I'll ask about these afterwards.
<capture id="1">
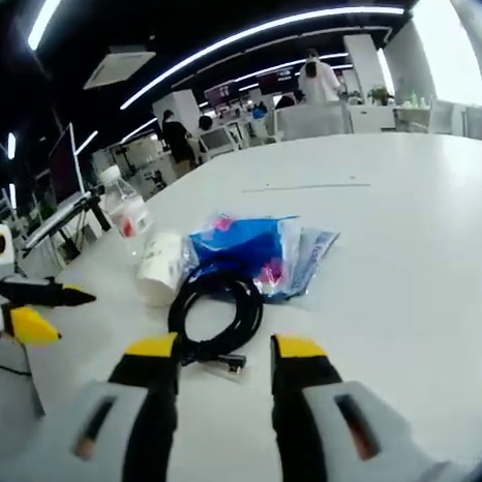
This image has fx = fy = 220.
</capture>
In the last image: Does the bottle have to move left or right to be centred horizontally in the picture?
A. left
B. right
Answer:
B
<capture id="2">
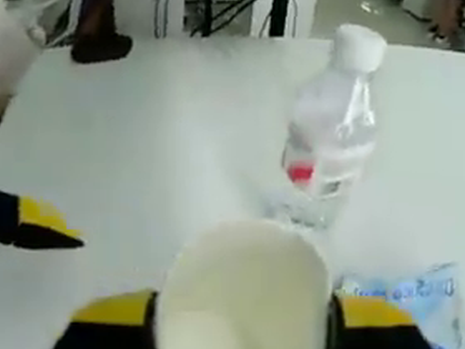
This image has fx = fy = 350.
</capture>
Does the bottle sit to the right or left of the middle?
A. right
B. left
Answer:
A
